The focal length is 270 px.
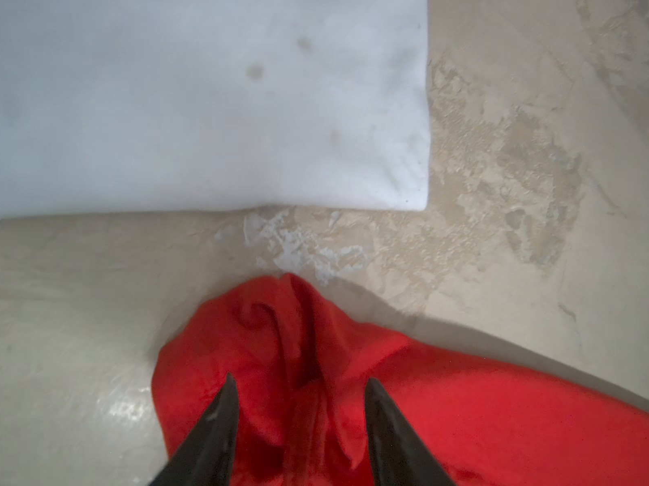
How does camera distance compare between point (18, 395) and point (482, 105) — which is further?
point (482, 105)

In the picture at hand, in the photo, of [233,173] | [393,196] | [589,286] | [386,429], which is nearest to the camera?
[386,429]

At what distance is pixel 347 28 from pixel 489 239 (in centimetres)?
13.4

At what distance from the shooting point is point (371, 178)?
0.12 m

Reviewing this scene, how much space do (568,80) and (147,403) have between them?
0.30 m

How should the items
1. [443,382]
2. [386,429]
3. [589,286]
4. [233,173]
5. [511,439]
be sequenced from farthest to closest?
[589,286]
[511,439]
[443,382]
[233,173]
[386,429]

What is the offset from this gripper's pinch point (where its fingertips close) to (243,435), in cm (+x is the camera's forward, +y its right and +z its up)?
(2.8, -2.7, -3.3)

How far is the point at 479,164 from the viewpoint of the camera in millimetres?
170

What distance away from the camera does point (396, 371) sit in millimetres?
143

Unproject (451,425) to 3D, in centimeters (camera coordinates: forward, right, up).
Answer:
(15.7, 6.8, -9.3)

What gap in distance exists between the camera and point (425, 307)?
15.9 cm

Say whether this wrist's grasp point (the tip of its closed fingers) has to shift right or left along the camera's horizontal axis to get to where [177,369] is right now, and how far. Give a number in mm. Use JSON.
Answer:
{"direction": "left", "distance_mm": 52}

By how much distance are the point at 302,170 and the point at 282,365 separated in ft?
0.27

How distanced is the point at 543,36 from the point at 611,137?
82mm

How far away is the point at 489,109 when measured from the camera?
0.17 meters

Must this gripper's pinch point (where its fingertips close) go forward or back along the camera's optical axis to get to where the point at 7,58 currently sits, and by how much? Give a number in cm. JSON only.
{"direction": "back", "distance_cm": 1.8}

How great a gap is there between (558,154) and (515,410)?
15.1cm

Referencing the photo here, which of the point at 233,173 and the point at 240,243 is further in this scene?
the point at 240,243

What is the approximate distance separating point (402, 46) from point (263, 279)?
118 millimetres

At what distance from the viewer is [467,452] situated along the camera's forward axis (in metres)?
0.16

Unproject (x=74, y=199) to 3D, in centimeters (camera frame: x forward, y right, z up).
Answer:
(9.2, -9.2, 1.5)

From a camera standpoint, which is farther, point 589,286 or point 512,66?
point 589,286

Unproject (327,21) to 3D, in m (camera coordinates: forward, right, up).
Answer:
(0.112, 0.001, 0.087)

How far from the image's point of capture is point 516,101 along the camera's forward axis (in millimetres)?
178

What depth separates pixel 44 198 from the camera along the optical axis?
0.291ft

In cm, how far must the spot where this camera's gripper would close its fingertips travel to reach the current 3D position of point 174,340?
6.1

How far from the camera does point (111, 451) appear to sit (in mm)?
112
